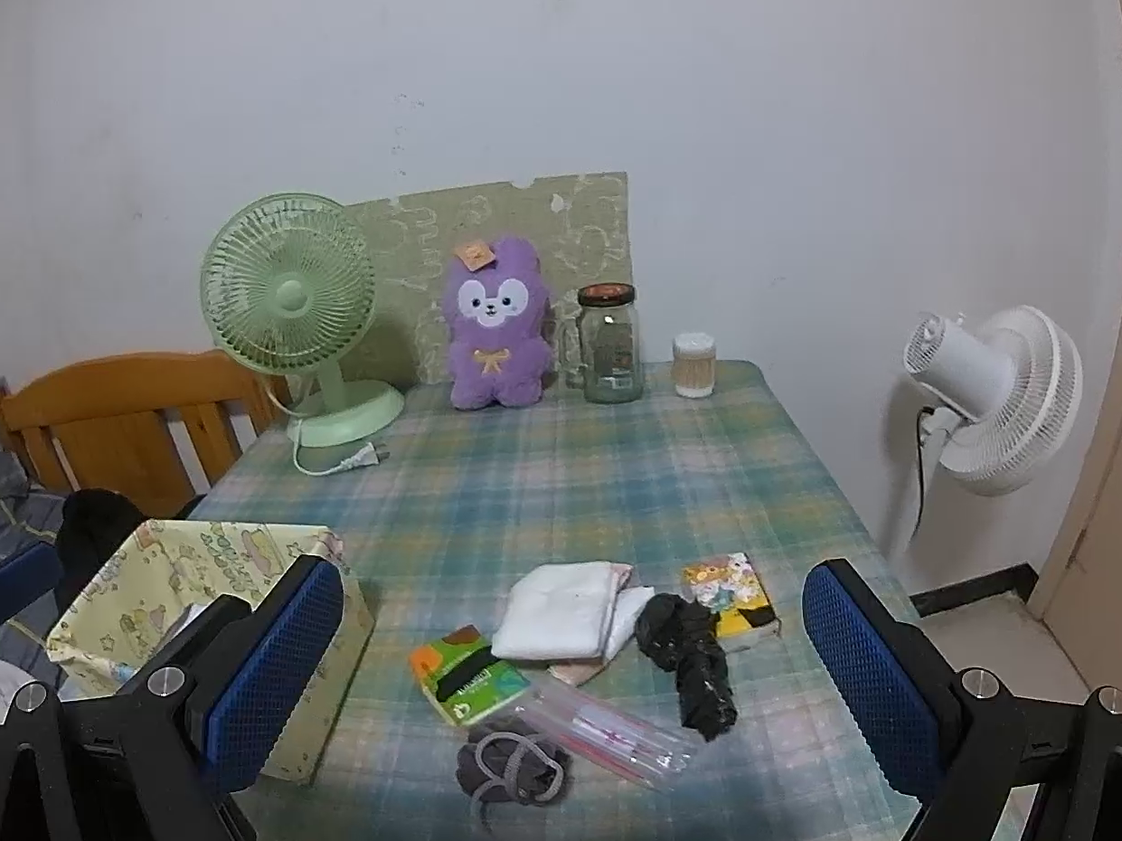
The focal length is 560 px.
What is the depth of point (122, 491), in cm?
89.8
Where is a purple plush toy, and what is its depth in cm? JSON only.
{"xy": [493, 309], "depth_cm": 70.4}
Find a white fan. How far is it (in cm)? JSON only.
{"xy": [1005, 387], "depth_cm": 61.0}
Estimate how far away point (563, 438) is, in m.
0.645
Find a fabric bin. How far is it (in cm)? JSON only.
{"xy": [171, 566], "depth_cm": 37.0}
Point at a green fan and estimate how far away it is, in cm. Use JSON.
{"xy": [287, 277], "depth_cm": 55.1}
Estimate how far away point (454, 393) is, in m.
0.739
